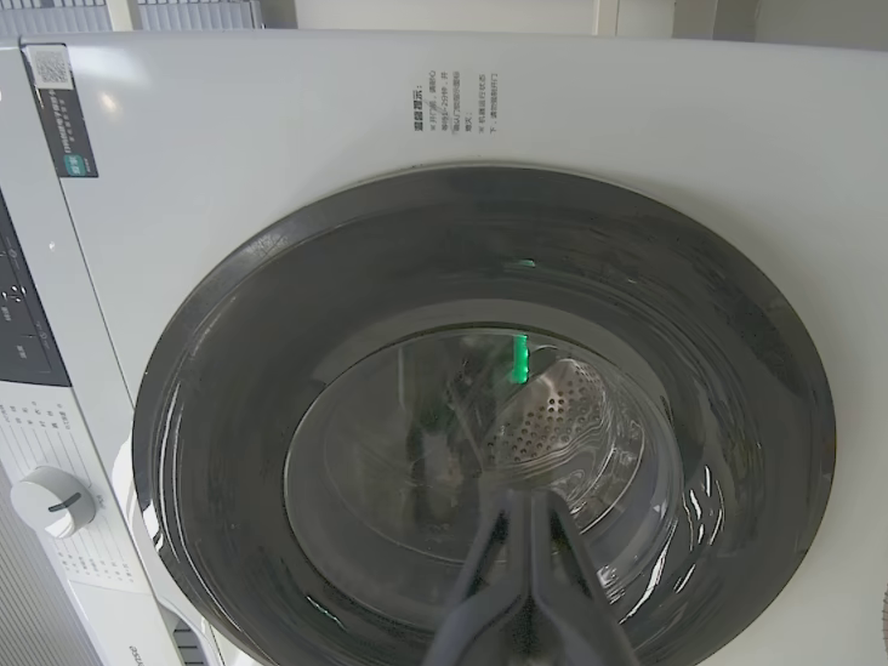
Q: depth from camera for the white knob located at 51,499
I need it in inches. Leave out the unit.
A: 15.8
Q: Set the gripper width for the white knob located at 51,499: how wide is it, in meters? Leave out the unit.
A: 0.047
